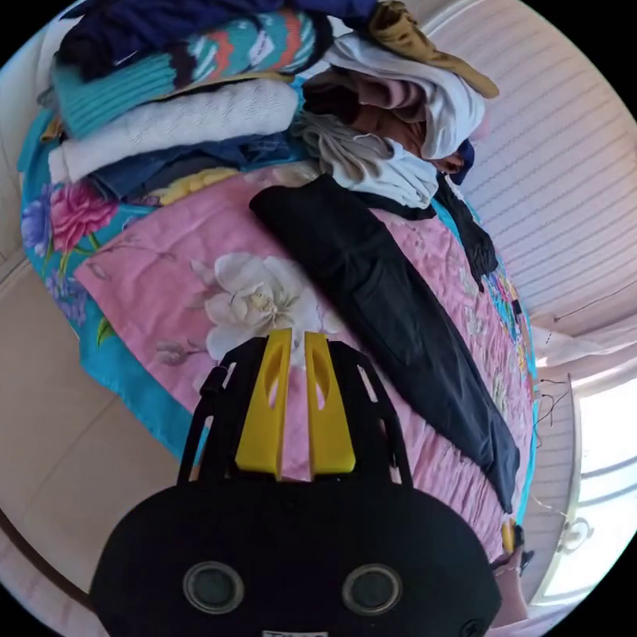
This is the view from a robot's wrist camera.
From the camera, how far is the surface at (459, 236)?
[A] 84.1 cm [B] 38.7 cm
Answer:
[A]
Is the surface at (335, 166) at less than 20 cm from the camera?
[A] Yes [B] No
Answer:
[B]
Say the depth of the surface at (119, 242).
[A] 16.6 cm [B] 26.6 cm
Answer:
[A]
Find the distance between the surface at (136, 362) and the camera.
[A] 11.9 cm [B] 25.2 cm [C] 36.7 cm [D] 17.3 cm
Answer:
[D]
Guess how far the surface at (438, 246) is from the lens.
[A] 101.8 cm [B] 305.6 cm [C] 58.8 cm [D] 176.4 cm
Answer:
[C]
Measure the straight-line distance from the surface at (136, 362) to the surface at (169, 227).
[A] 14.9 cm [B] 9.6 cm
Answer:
[A]
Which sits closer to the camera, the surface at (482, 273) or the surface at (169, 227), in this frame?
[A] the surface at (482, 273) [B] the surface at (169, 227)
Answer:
[B]
